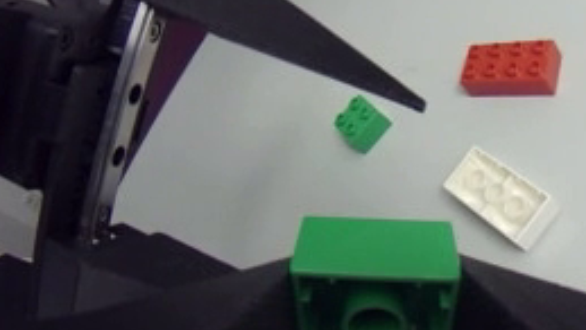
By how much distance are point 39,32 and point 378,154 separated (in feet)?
0.942

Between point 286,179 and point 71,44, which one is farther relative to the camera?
point 286,179

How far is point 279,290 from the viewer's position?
0.284 ft

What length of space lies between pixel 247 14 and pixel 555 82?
24.2cm

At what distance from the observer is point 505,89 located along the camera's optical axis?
308 mm

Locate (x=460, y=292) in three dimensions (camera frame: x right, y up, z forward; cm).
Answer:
(3.1, -2.4, 9.1)

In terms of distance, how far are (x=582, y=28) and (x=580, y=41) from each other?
0.45 inches

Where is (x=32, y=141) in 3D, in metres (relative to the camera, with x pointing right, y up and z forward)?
(-0.073, 0.005, 0.131)

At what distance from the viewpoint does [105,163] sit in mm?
148

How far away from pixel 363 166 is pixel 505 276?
0.303 meters

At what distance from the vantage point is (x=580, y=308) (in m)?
0.060

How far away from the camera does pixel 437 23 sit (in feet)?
1.286

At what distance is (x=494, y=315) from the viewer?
0.232 ft

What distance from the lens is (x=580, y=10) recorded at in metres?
0.299

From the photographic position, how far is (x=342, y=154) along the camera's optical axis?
0.405m

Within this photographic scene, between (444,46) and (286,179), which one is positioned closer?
(444,46)

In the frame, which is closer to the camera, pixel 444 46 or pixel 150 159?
pixel 444 46

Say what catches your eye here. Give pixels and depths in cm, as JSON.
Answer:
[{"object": "green brick", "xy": [374, 294], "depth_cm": 9.8}, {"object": "red brick", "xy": [514, 68], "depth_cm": 29.4}]
